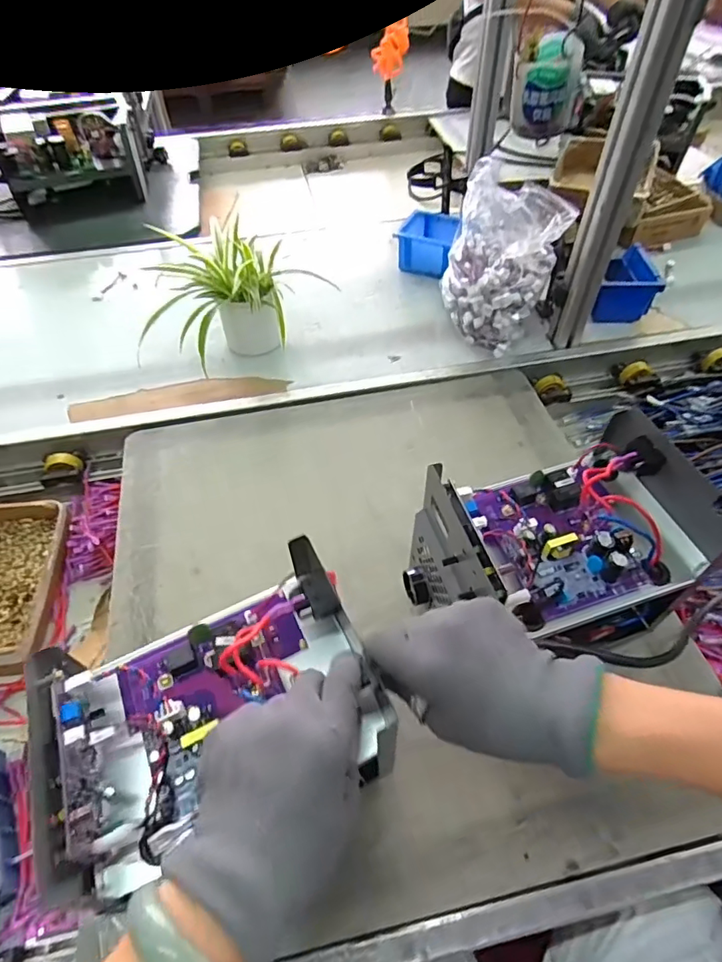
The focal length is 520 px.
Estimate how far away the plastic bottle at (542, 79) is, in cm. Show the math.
Endpoints: (551, 32), (542, 139)
Physical span ≈ 10.9 cm
Span in the image = √((551 − 542)² + (139 − 32)²) = 107 px
Distance from the camera = focal length × physical span ÷ span in the image = 520 × 10.9 ÷ 107 = 53.0 cm
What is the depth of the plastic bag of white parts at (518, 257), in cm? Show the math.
Endpoints: (534, 185), (470, 343)
Physical span ≈ 26.0 cm
Span in the image = √((534 − 470)² + (343 − 185)²) = 170 px
Distance from the camera = focal length × physical span ÷ span in the image = 520 × 26.0 ÷ 170 = 79.5 cm
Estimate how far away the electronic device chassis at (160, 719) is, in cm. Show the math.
Endpoints: (34, 874), (397, 714)
Physical span ≈ 27.2 cm
Span in the image = √((397 − 34)² + (874 − 714)²) = 397 px
Distance from the camera = focal length × physical span ÷ span in the image = 520 × 27.2 ÷ 397 = 35.6 cm
